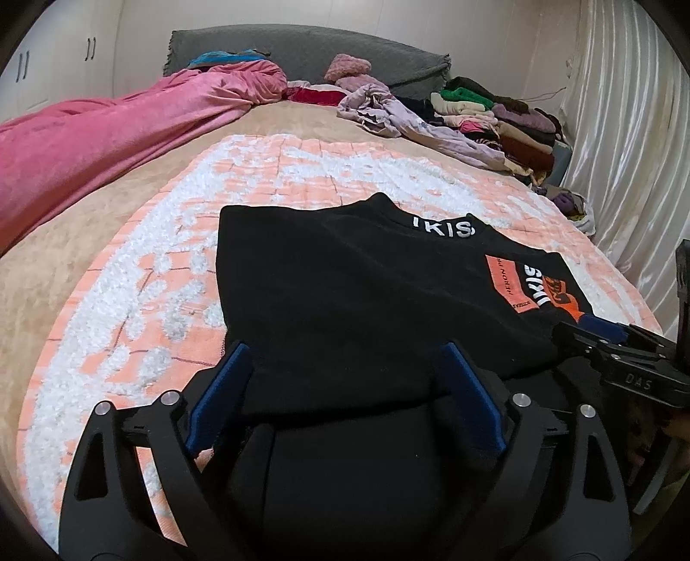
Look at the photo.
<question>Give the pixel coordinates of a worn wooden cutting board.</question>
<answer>I can't answer that: there isn't a worn wooden cutting board in the photo.</answer>
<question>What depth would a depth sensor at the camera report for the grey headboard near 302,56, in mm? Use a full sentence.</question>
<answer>The estimated depth of the grey headboard near 302,56 from the camera is 1371 millimetres.</answer>
